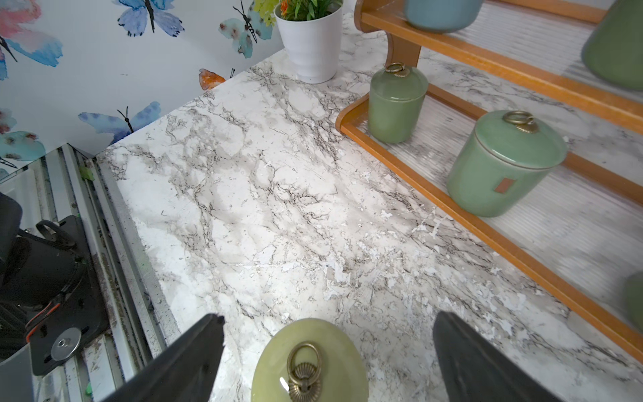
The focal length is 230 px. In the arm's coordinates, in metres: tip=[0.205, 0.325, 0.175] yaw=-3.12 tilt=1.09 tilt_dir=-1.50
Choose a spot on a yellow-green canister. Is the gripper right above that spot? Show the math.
Yellow-green canister: at (310, 362)
Where the gripper would land: (333, 345)
Offset right in the image ≈ -0.014 m
Offset up in the image ≈ -0.010 m
Image right, in the arm's axes = (cos(yaw), sin(yaw)) = (cos(-3.12), sin(-3.12)) = (-1.000, -0.022)
Image up, in the arm's axes = (-sin(yaw), cos(yaw)) = (0.022, -1.000)
Move = offset right × image right + offset up × image up = -0.014 × (-1.000, -0.022) + (-0.010) × (0.022, -1.000) = (0.014, 0.010) m
Goal = tip + move = (0.205, 0.325) + (0.014, 0.010) = (0.219, 0.335) m
Distance to move = √(0.014² + 0.010²) = 0.017 m
Lined up (within 0.02 m)? 0.017 < 0.02, so yes
